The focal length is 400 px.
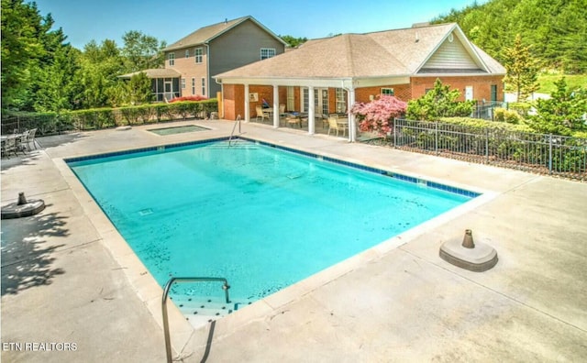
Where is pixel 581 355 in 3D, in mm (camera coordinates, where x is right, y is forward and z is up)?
(2806, 3848, -1691)

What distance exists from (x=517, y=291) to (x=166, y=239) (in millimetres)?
6402

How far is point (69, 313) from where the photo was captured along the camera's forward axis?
15.4ft

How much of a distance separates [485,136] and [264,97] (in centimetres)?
1606

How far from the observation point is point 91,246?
21.9ft

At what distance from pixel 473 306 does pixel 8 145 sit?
16.7m

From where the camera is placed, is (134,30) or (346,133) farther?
(134,30)

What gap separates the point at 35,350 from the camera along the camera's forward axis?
4.06 m

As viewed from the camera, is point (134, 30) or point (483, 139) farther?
point (134, 30)

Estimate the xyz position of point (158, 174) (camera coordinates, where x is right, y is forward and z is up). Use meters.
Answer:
(-4.62, 13.49, 0.23)

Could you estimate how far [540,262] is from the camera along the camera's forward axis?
576cm

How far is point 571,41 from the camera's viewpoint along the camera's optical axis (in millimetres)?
38875

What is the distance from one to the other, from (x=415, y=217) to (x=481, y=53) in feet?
62.3

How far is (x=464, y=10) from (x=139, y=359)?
72.1 meters

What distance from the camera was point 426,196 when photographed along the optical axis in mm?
10406

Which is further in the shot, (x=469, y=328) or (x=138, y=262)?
(x=138, y=262)

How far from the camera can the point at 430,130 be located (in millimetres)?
13656

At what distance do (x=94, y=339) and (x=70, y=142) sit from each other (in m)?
16.5

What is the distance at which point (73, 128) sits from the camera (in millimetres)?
21859

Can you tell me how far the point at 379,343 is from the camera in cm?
409

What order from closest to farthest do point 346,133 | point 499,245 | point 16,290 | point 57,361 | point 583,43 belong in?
point 57,361, point 16,290, point 499,245, point 346,133, point 583,43

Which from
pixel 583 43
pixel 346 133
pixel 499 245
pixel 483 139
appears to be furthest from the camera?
pixel 583 43

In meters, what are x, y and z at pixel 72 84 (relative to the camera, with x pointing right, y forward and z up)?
(-12.89, 23.11, 5.65)
